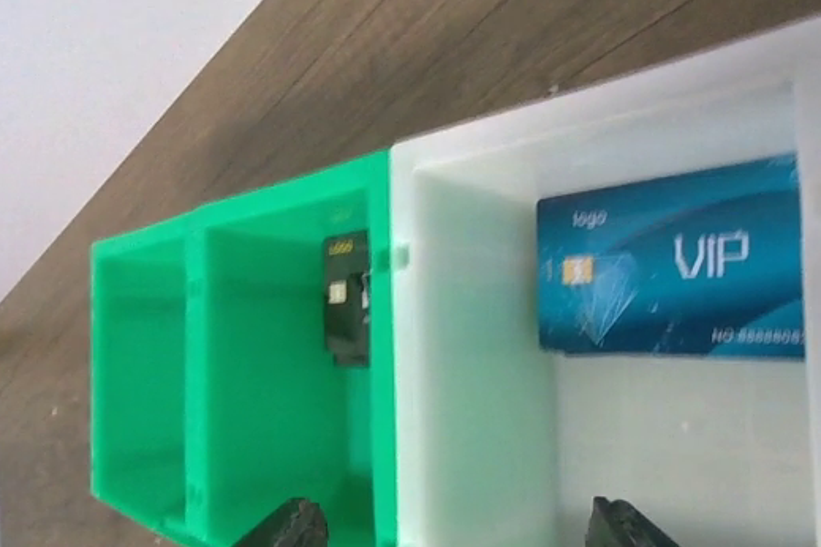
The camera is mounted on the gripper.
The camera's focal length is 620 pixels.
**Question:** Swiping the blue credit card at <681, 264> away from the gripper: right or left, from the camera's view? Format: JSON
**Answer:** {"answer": "right"}

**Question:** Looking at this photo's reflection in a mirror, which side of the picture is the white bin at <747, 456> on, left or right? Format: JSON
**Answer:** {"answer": "left"}

